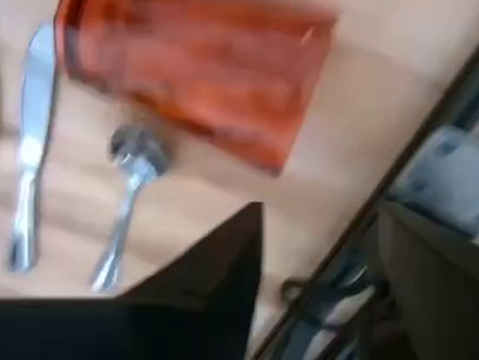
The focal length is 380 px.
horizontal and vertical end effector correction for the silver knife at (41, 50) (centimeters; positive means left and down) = 16, -3
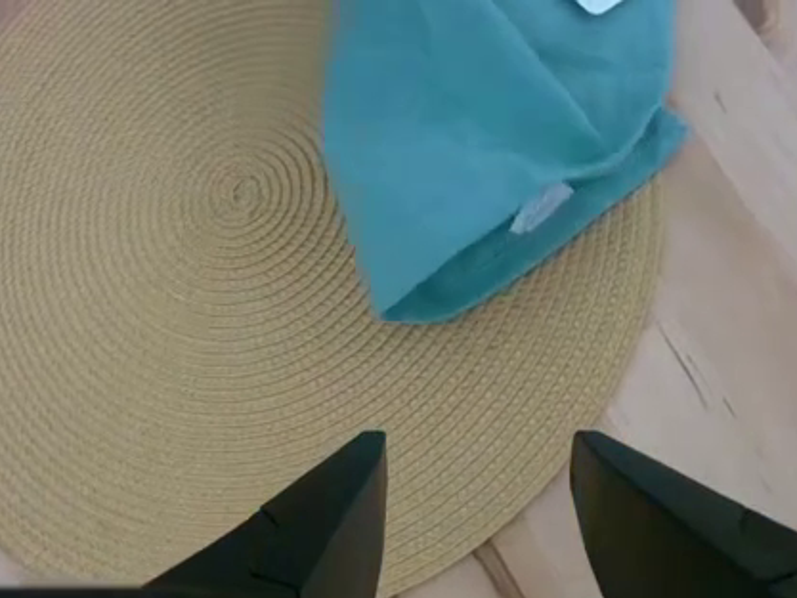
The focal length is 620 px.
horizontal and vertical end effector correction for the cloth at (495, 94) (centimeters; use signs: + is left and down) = -2, -6
